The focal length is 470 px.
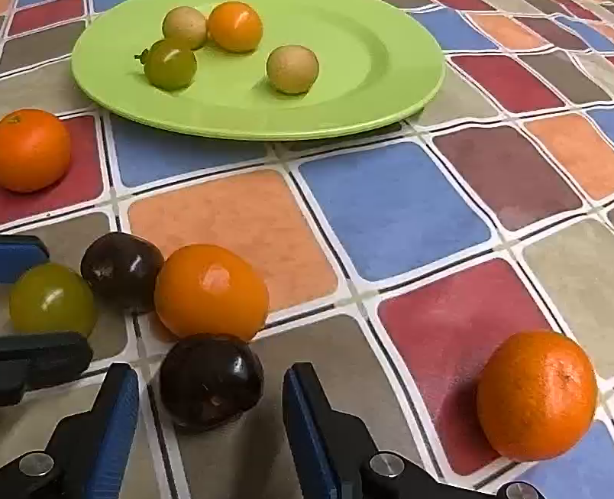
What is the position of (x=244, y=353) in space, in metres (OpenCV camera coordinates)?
(-0.016, 0.028, 0.124)

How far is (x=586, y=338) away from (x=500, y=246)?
5.5 centimetres

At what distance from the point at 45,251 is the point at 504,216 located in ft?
0.628

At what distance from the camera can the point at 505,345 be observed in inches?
5.33

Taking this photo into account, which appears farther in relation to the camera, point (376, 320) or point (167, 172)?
point (167, 172)

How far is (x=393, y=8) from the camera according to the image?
0.303 m

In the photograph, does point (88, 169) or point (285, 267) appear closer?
point (285, 267)

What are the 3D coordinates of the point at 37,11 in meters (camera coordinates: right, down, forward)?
(-0.231, -0.218, 0.332)

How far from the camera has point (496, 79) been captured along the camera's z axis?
294 millimetres

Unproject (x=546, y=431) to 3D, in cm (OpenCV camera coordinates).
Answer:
(7.0, 5.0, 11.4)

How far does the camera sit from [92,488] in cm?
6.9

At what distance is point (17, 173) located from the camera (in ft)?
0.552

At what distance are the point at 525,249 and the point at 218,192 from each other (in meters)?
0.136

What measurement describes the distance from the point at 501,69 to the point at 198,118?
0.756 feet

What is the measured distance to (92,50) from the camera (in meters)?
0.239

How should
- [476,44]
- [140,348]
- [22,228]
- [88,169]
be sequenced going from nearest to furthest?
[140,348]
[22,228]
[88,169]
[476,44]

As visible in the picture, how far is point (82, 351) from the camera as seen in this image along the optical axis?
12.2cm

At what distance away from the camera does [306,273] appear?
0.172 meters

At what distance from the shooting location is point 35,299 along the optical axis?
4.95 inches

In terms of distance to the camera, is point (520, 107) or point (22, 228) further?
point (520, 107)

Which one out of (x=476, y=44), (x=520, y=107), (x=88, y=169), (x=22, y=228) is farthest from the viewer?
(x=476, y=44)

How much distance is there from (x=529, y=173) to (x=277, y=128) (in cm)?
13.6

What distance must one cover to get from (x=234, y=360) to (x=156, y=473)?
0.137 feet
